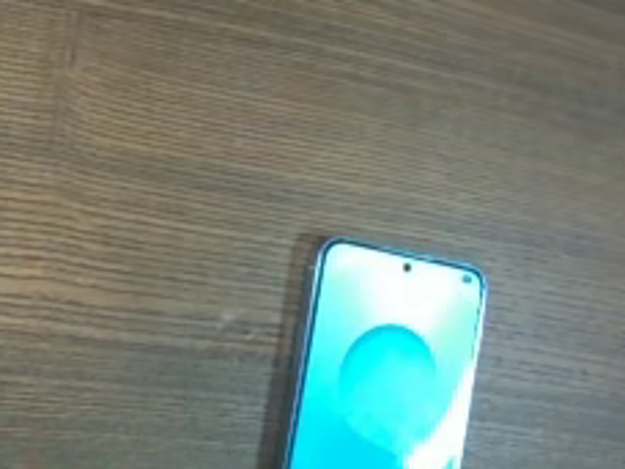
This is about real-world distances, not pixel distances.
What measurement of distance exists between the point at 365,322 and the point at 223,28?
0.368 feet

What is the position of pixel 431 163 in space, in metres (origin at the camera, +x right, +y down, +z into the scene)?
(0.041, -0.027, 0.348)

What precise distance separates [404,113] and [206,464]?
0.145 metres

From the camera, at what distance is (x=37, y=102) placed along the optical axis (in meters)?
0.268

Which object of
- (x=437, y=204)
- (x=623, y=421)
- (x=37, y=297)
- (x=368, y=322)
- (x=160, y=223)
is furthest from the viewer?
(x=623, y=421)

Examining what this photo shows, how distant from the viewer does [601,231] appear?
39.1 cm

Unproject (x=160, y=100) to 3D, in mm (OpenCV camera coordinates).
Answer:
(-50, -44, 290)

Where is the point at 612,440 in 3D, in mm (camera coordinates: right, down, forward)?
(115, 81, 392)

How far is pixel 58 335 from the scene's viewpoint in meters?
0.271

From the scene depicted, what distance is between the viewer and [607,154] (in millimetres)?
393

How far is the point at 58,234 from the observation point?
10.69 inches

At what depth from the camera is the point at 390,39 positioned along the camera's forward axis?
13.35 inches

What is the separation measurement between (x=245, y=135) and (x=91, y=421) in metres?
0.108

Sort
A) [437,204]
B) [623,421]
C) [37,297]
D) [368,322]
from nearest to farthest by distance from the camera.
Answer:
[37,297]
[368,322]
[437,204]
[623,421]

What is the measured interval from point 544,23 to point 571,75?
0.024 m

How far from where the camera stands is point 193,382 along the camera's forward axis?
11.65 inches

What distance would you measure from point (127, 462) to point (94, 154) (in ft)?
0.327

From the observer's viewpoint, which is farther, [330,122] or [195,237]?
[330,122]

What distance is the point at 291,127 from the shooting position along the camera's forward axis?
31.7cm

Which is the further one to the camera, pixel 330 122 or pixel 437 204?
pixel 437 204

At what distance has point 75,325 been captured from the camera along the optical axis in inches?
10.80

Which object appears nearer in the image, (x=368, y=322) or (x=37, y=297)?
(x=37, y=297)

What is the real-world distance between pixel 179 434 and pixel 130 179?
85 mm
